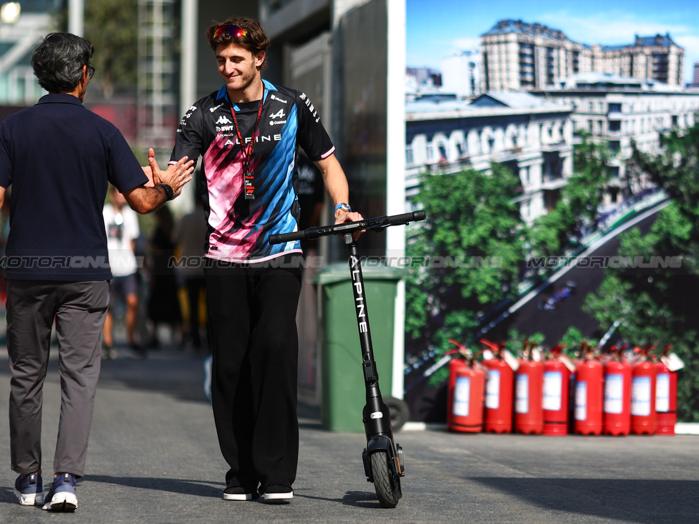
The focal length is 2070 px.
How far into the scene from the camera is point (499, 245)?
14.5 metres

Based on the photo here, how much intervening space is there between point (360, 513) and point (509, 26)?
6.58m

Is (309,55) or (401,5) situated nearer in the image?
(401,5)

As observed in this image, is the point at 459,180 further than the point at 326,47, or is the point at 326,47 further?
the point at 326,47

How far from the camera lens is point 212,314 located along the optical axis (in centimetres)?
908

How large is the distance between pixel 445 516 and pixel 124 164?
77.0 inches

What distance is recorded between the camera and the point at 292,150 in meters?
9.07

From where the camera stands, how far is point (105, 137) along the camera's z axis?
8462 mm

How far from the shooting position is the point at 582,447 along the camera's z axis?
13057 mm

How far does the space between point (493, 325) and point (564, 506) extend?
561 cm

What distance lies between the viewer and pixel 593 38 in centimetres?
1452

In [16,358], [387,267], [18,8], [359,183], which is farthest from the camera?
[18,8]

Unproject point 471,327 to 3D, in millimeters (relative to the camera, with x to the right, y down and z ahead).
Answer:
(858, 457, 14545)

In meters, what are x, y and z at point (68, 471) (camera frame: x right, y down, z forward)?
(-1.13, 0.85, 8.32)

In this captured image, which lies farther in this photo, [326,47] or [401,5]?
[326,47]

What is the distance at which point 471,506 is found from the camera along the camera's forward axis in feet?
29.3

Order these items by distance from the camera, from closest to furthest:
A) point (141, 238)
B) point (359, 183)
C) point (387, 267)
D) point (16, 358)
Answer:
point (16, 358), point (387, 267), point (359, 183), point (141, 238)

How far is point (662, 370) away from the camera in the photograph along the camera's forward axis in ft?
46.8

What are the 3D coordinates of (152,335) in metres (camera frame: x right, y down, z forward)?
(-2.67, 1.00, 28.01)

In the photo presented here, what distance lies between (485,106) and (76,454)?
6.79 meters

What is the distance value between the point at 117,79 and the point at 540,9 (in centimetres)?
6251

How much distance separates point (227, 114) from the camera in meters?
9.00

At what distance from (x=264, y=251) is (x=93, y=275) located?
0.81 metres
